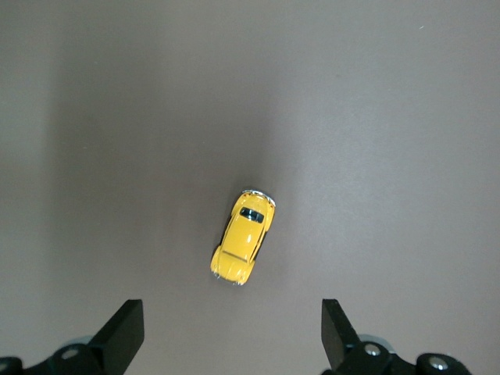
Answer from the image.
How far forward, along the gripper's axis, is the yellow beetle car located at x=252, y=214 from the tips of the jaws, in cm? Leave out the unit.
16
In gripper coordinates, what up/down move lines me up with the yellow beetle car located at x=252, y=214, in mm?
up by 23
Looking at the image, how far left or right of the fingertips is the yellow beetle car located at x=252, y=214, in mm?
right by 10
